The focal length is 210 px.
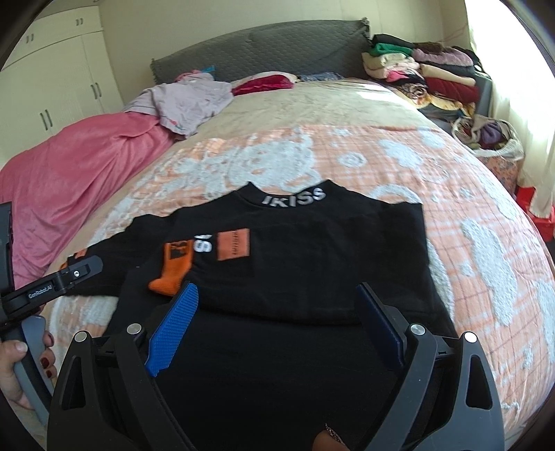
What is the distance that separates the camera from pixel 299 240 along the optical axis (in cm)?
26.3

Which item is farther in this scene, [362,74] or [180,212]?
[362,74]

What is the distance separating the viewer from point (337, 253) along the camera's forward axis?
0.240m

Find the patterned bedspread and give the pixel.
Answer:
(485, 215)

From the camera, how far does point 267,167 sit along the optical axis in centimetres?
42.7

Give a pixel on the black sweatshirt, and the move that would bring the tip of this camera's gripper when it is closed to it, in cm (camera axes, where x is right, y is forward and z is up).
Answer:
(305, 264), offset (3.2, 10.9, -0.5)

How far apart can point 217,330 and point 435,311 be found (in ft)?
0.721

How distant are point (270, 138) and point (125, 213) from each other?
0.416 meters

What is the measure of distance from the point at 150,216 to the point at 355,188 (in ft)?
1.169

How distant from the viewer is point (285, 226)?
0.281 m

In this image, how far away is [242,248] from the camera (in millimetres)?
266

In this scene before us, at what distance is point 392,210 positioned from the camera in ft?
0.855

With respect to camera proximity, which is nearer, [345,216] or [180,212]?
[345,216]

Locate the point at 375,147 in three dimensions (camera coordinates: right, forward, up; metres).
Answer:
(0.235, 0.436, 0.186)

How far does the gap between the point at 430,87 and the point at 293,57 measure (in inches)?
45.62

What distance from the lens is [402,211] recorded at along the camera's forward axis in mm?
251

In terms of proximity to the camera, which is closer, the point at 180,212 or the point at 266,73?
the point at 180,212

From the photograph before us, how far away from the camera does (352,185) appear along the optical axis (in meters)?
0.343

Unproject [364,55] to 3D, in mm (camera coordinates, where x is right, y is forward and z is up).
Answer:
(765, 1277, 1488)
